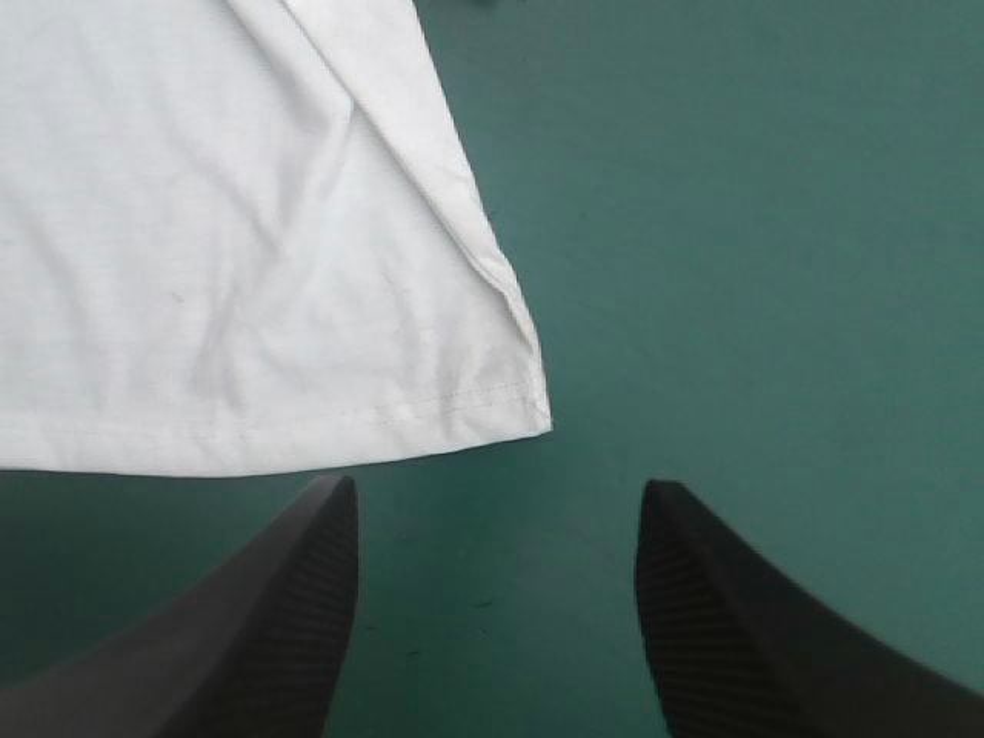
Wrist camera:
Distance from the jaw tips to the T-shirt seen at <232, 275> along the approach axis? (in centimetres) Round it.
Estimated 18 centimetres.
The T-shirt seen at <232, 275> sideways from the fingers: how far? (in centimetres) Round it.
10 centimetres to the left to line up with the T-shirt seen at <232, 275>.
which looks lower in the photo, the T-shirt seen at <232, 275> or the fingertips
In the photo, the fingertips appear lower than the T-shirt seen at <232, 275>.
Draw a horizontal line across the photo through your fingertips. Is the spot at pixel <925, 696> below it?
Yes.
